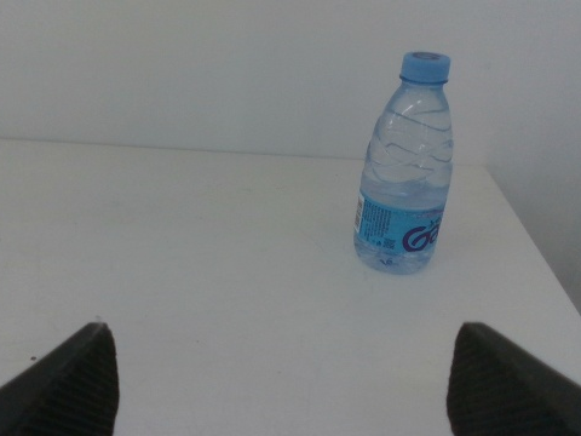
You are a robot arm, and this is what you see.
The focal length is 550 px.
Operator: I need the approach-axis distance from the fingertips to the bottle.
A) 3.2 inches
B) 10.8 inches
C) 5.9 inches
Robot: B
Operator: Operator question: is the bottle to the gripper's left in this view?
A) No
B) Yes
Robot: A
